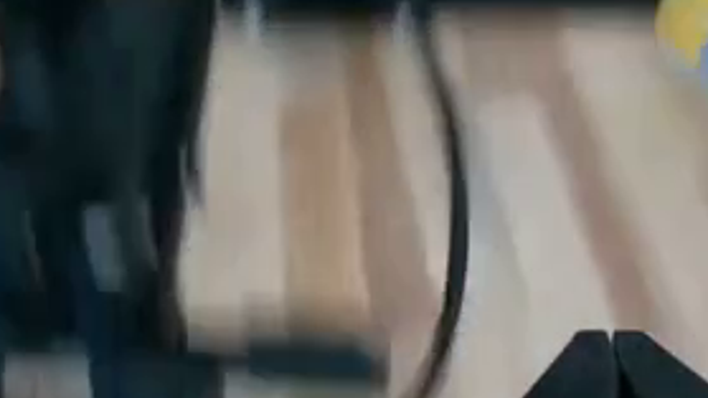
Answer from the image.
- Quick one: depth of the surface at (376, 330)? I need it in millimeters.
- From the viewpoint of this photo, the surface at (376, 330) is 443 mm away.
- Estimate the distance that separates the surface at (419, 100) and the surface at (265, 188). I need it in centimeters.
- The surface at (265, 188) lies at a distance from the surface at (419, 100) of about 13.2 cm.
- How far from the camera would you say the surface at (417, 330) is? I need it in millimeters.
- In camera coordinates, the surface at (417, 330) has a depth of 442 mm.
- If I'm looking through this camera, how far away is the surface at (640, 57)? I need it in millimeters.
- From the viewpoint of this photo, the surface at (640, 57) is 620 mm away.
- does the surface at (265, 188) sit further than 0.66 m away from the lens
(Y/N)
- N
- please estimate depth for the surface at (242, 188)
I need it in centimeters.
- From the lens, the surface at (242, 188) is about 51.7 cm away.
